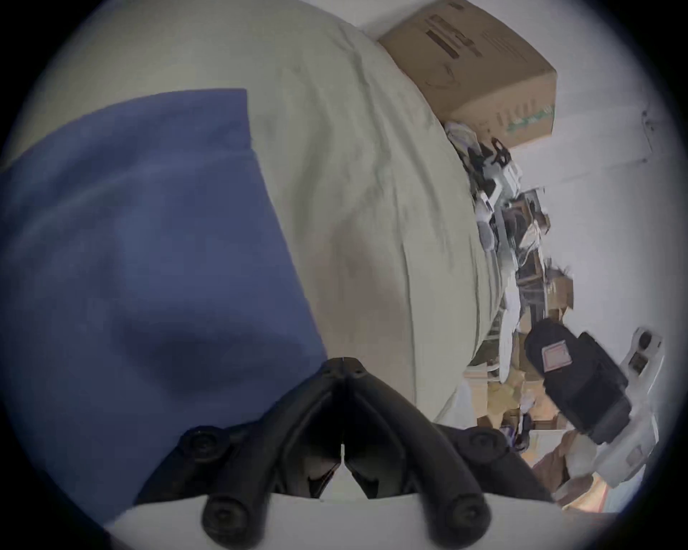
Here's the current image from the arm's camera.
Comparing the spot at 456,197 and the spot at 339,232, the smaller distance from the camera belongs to the spot at 339,232.
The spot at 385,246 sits 0.16 m from the camera.
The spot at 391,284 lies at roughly 0.16 m from the camera.
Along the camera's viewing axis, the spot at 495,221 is 0.52 m out.
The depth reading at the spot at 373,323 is 0.15 m.
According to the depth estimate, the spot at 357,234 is 0.15 m from the camera.
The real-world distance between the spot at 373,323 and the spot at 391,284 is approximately 0.04 m.
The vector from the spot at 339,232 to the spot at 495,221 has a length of 0.63 m.
